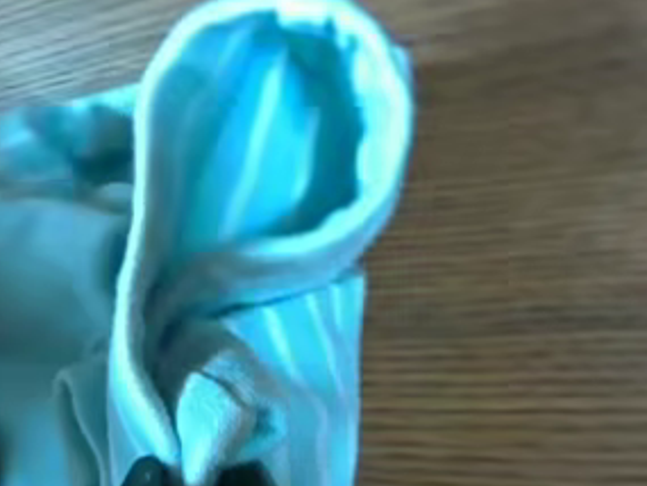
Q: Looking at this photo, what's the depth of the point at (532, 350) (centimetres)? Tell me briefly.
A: 16 centimeters, roughly.
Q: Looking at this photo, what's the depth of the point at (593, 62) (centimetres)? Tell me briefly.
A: 15 centimeters, roughly.
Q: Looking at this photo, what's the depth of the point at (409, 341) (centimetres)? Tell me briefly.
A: 16 centimeters, roughly.
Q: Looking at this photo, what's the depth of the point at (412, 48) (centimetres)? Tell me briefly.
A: 16 centimeters, roughly.
